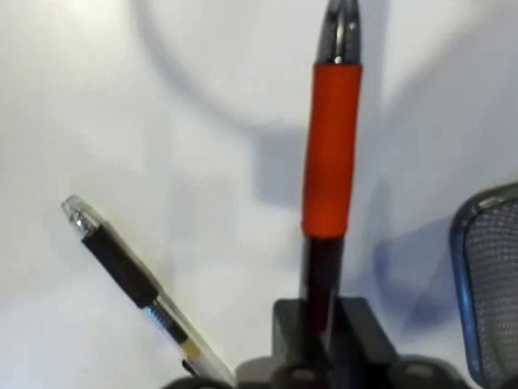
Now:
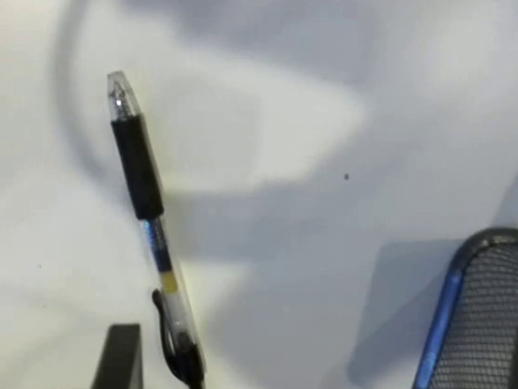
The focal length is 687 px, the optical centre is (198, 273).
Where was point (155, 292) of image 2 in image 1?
[183, 361]
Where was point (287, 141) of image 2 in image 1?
[240, 193]
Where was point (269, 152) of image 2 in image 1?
[229, 208]
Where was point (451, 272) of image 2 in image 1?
[452, 248]
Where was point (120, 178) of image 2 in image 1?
[114, 277]
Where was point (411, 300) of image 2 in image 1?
[429, 287]
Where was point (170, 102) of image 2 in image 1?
[126, 201]
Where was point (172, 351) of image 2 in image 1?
out of view
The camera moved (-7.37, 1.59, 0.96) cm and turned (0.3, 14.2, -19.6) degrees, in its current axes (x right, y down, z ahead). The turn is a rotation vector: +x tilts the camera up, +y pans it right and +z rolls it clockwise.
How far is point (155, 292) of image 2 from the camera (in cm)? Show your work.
In image 1: (183, 361)
Lens distortion: small
With the camera's turn undone = (183, 361) rotated by (-0.3, -14.2, 19.6) degrees = (-20, 328)
Shift in x = -20 - 155 = -175 px
Pixels from centre = -20 - 198 = -218 px
Depth = (focal length * move right - pixels from centre * move ahead) / shift = (687 * (-7.37) - (-218) * 0.96) / (-175) = (-5063.19 - (-209.28)) / (-175) = -4853.91 / (-175) = 27.7 cm
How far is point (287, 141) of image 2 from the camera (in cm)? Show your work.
In image 1: (240, 193)
Lens distortion: small
With the camera's turn undone = (240, 193) rotated by (-0.3, -14.2, 19.6) degrees = (96, 185)
Shift in x = 96 - 287 = -191 px
Pixels from centre = 96 - 198 = -102 px
Depth = (focal length * move right - pixels from centre * move ahead) / shift = (687 * (-7.37) - (-102) * 0.96) / (-191) = (-5063.19 - (-97.92)) / (-191) = -4965.27 / (-191) = 26.0 cm
